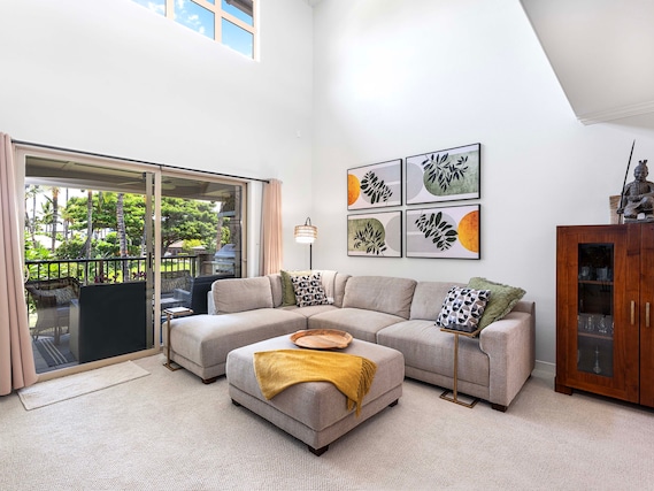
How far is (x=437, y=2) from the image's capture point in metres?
3.89

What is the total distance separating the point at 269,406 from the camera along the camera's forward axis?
2.23 metres

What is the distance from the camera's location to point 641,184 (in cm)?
246

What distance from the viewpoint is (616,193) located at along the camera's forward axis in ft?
9.31

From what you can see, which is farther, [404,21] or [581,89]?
[404,21]

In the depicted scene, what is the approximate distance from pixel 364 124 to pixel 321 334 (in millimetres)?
2964

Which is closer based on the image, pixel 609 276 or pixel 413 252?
pixel 609 276

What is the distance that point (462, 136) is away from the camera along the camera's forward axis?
370 cm

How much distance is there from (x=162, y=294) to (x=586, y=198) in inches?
173

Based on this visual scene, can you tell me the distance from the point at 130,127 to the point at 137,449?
117 inches

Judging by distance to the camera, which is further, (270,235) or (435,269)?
(270,235)

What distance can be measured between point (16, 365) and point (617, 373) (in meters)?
4.66

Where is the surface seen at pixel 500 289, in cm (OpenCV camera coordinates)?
(150, 38, 295)

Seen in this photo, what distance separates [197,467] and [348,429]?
88 cm

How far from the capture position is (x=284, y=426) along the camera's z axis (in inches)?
84.0

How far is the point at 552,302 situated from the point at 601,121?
1630 mm

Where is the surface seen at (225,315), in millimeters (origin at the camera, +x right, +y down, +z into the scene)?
(-1072, 743, 3652)

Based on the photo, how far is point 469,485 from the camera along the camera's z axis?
5.70 ft

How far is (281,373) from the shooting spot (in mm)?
2151

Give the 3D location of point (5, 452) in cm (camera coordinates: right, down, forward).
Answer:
(-189, 121, 203)

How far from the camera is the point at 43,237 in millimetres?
3216

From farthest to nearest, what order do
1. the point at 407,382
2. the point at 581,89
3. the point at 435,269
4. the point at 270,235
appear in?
the point at 270,235 > the point at 435,269 > the point at 407,382 > the point at 581,89

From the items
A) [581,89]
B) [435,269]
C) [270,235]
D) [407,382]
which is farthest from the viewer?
[270,235]
